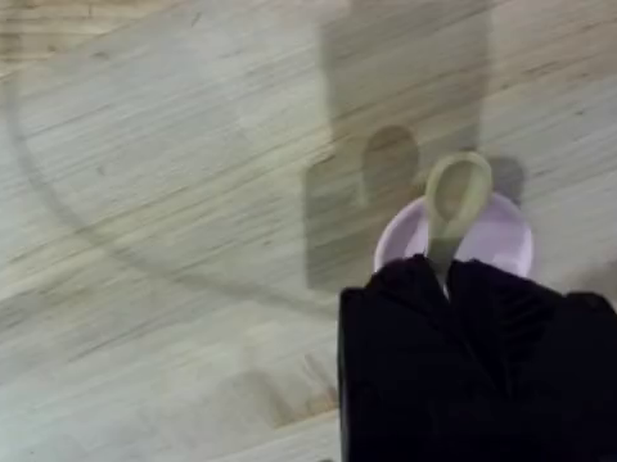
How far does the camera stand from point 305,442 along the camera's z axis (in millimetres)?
289

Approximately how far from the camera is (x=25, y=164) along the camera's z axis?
0.218m

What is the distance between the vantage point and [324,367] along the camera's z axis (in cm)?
26.7

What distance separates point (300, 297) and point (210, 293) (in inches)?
1.84

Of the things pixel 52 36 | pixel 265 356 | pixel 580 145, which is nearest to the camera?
pixel 52 36

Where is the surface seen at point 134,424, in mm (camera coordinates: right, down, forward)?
(-102, 114, 280)

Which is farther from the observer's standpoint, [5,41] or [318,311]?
[318,311]

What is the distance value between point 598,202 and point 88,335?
274 mm

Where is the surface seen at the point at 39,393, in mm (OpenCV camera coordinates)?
(-150, 91, 269)

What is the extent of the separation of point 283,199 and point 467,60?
10.4cm

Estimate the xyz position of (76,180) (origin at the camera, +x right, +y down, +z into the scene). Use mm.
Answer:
(-106, -23, 221)

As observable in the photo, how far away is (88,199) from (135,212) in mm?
22

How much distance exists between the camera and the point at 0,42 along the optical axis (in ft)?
0.649

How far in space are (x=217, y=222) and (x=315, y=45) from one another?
0.094 metres

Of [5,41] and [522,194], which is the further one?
[522,194]

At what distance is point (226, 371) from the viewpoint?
266 mm

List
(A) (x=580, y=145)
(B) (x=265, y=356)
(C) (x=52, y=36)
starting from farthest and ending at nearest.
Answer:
(B) (x=265, y=356) > (A) (x=580, y=145) > (C) (x=52, y=36)

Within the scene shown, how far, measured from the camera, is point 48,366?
262 millimetres

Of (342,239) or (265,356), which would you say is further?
(265,356)

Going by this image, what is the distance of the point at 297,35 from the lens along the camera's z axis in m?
0.198

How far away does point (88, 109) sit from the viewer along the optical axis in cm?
20.8

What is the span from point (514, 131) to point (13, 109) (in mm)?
223

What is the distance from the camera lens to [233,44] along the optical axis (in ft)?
0.652
